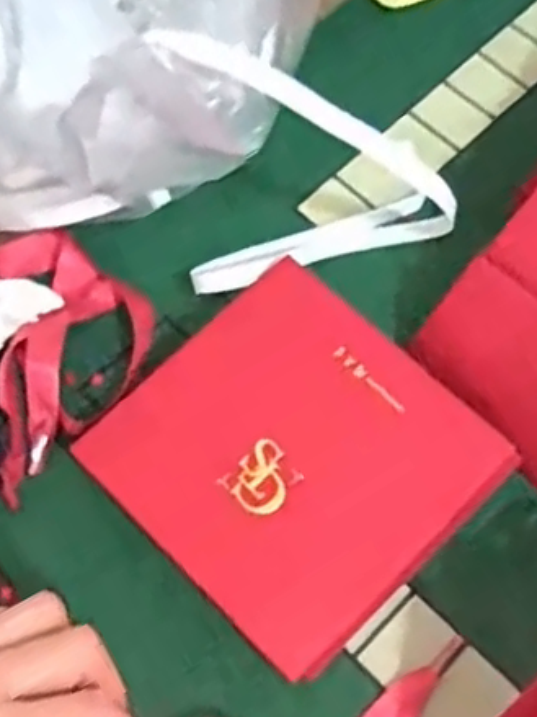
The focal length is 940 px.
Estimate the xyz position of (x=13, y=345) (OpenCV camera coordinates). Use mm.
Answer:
(-123, -6, 454)

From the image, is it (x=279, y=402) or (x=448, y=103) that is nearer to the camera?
(x=279, y=402)

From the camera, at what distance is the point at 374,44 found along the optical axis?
548 mm

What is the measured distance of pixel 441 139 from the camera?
530 millimetres

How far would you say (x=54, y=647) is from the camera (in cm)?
33.5

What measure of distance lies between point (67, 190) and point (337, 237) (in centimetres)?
14.0

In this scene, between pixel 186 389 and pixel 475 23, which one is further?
pixel 475 23

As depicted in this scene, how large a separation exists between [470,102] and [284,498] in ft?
0.880

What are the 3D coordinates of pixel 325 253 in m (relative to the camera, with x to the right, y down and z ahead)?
(0.030, -0.055, 0.493)

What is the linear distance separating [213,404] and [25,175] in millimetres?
139

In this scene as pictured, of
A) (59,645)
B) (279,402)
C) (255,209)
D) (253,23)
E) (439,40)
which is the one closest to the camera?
(59,645)

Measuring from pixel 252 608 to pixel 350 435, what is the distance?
0.283 feet

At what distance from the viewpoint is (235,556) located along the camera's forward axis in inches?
15.96

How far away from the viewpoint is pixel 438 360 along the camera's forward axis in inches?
17.79

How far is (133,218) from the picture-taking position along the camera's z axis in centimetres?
47.2

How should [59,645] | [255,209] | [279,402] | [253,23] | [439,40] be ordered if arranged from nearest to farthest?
[59,645]
[253,23]
[279,402]
[255,209]
[439,40]

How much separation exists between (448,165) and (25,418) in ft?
0.867

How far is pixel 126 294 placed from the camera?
492 mm

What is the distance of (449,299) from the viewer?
1.460ft

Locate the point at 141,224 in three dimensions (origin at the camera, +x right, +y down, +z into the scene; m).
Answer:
(-0.065, -0.069, 0.483)

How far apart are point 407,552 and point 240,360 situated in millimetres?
113

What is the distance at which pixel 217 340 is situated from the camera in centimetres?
43.3

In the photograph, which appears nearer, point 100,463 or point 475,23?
point 100,463
